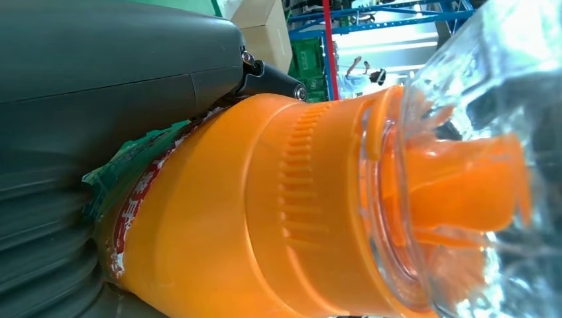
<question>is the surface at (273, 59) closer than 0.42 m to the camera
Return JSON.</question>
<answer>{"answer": false}</answer>
